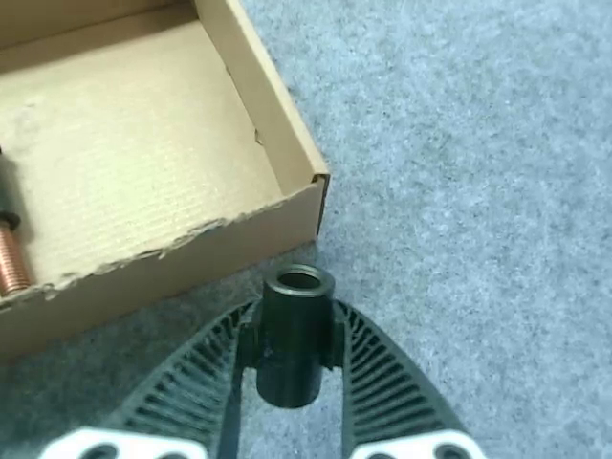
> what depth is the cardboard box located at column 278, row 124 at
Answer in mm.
I'd estimate 154 millimeters.
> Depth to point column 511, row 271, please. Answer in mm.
Around 177 millimeters.
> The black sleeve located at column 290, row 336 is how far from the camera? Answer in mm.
Maybe 113 millimeters.
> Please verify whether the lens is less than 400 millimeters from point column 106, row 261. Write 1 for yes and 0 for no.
1
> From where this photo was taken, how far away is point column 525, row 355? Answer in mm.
Point column 525, row 355 sits about 163 millimeters away.
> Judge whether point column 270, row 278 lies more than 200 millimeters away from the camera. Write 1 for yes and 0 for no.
0
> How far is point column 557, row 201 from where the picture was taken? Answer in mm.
Roughly 192 millimeters from the viewpoint.
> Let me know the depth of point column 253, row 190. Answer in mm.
I'd estimate 183 millimeters.
